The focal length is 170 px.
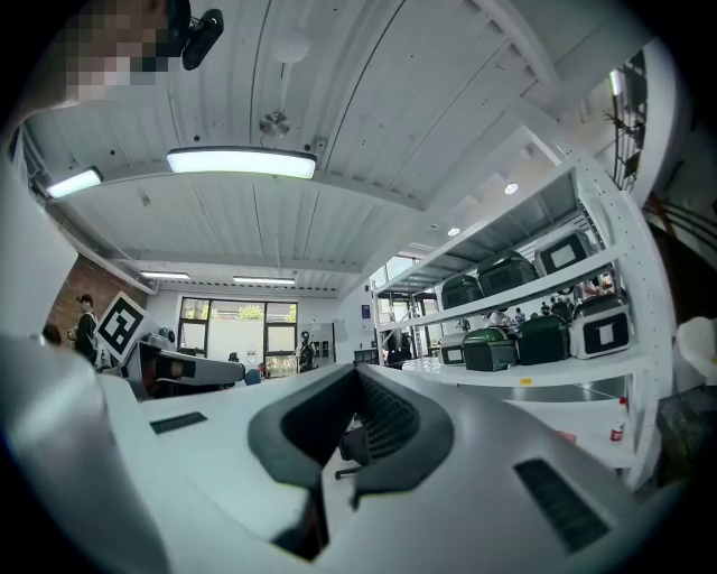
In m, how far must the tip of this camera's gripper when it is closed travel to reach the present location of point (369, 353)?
4.726

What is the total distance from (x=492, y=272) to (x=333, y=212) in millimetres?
1852

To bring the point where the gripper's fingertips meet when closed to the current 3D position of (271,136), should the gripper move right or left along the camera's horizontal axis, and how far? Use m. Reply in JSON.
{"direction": "left", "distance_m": 0.704}

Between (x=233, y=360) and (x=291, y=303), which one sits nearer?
(x=233, y=360)

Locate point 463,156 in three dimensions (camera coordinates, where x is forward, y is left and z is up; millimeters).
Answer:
(1302, -1037, 1273)

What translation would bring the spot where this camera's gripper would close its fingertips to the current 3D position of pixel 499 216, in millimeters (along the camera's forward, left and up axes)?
(603, -740, 404)

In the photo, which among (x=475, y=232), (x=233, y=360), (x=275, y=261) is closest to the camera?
(x=475, y=232)

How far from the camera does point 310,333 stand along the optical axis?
414.5 cm

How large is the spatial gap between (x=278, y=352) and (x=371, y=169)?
14.977ft

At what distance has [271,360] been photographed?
3.984 m

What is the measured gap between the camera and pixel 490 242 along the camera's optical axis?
40.24 inches

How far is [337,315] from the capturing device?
4.752m

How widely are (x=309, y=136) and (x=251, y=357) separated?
440.4 centimetres

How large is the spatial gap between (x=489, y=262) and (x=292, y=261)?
295.2cm

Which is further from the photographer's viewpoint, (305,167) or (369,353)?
(369,353)

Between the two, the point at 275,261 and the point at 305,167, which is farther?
the point at 275,261

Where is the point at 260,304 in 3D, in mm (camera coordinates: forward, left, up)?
(4315, 2745, -571)

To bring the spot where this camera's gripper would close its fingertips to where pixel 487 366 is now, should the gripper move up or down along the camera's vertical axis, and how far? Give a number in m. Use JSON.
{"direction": "down", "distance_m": 0.428}

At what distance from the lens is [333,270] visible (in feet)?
10.800

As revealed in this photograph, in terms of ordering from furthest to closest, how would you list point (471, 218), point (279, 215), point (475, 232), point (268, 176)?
1. point (471, 218)
2. point (279, 215)
3. point (268, 176)
4. point (475, 232)

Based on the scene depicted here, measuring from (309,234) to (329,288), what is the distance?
8.527ft

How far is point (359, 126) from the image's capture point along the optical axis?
3.530 feet

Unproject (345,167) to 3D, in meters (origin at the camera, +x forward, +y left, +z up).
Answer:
(1.461, 0.133, 1.130)

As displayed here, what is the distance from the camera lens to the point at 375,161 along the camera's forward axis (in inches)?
55.97

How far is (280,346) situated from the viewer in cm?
419.3

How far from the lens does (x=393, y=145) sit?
125.9 centimetres

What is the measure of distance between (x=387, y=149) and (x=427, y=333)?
576.9 centimetres
